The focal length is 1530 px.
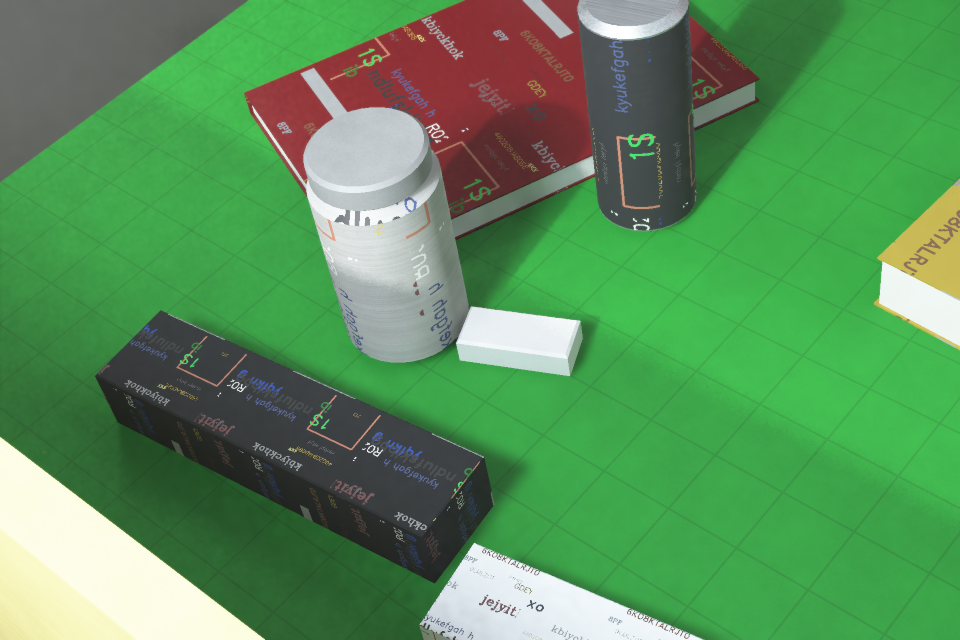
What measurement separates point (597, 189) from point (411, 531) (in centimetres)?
24.1

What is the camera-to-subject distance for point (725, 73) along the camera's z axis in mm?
863

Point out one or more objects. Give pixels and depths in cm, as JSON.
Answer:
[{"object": "can", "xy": [640, 109], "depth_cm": 74.4}, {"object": "jar", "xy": [386, 233], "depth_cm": 69.8}]

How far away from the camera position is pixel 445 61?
0.905 metres

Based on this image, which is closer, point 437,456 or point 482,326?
point 437,456

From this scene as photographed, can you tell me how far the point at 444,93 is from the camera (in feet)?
2.903

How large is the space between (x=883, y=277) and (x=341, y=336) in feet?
0.894

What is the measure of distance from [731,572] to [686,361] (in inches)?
4.82

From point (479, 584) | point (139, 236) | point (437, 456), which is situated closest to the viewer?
point (479, 584)

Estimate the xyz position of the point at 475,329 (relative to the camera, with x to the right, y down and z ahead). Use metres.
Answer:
(-0.002, 0.005, 0.758)

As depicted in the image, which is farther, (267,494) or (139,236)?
(139,236)

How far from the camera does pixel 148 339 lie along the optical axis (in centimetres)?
75.3

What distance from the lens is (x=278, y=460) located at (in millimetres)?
690

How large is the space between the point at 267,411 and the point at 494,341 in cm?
11.8

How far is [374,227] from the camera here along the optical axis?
694 mm

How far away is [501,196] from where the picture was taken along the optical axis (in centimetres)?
82.0

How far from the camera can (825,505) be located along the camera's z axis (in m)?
0.679

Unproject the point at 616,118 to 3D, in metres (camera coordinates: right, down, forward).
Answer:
(0.067, -0.099, 0.752)
